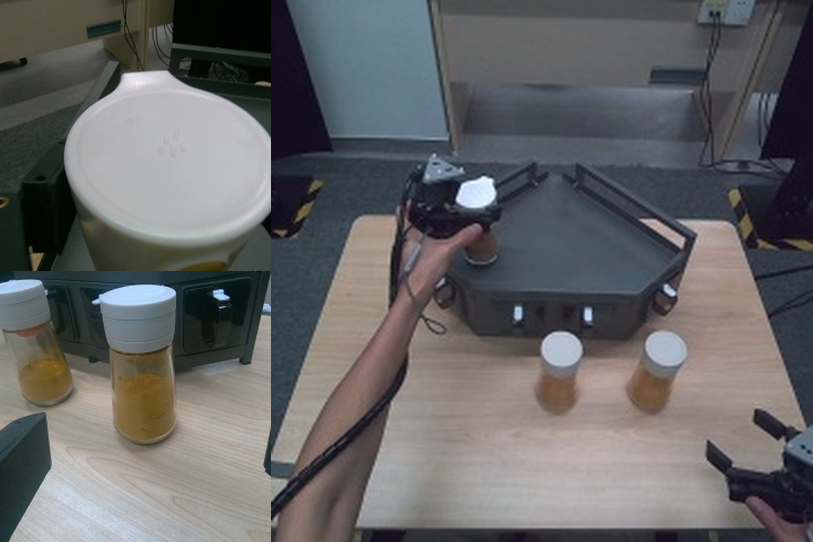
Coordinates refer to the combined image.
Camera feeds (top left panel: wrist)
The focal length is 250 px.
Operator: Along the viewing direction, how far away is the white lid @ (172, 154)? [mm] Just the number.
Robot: 77
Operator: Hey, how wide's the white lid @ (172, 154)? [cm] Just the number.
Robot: 6
